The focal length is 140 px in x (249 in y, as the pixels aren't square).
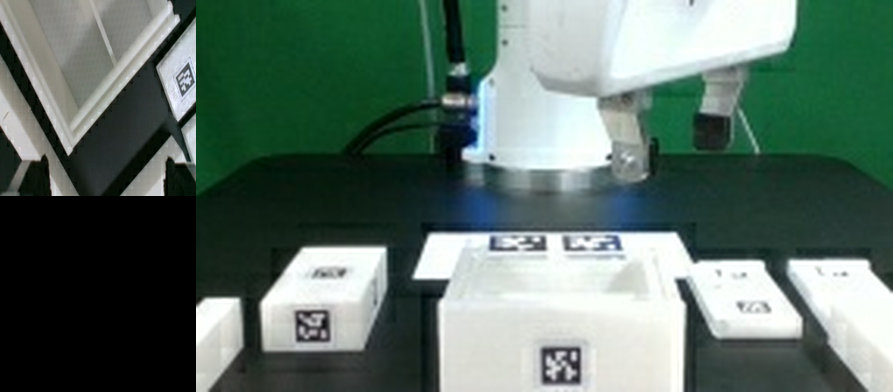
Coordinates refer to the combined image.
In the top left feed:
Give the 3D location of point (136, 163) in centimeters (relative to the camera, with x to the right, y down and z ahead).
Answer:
(5.9, 6.1, 22.2)

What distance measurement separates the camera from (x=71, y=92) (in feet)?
0.647

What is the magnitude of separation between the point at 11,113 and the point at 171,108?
0.704ft

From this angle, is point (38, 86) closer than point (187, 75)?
Yes

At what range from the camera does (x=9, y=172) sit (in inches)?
8.50

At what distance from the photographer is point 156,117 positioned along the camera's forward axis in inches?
8.28

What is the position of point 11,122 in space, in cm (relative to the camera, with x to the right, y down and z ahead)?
(-10.8, 1.8, 17.0)

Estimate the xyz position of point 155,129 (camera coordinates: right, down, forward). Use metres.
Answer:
(0.086, 0.028, 0.213)

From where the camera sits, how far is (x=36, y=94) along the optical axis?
19.6 centimetres

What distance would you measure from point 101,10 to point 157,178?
0.498 feet

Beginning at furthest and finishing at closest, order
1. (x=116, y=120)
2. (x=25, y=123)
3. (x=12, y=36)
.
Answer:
(x=116, y=120)
(x=25, y=123)
(x=12, y=36)

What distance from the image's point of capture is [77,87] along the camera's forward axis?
7.75 inches

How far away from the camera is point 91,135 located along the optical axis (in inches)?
8.28

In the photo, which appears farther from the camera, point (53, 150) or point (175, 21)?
point (53, 150)

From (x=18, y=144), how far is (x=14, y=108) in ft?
0.088

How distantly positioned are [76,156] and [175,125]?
0.509 ft

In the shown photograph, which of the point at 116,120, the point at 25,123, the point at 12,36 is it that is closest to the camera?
the point at 12,36

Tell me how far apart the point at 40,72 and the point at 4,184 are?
0.505ft

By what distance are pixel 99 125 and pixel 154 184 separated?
0.296 feet

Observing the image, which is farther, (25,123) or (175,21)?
(25,123)

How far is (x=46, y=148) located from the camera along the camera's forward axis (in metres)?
0.193

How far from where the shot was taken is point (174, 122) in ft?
0.699

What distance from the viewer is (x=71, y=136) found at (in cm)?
14.8
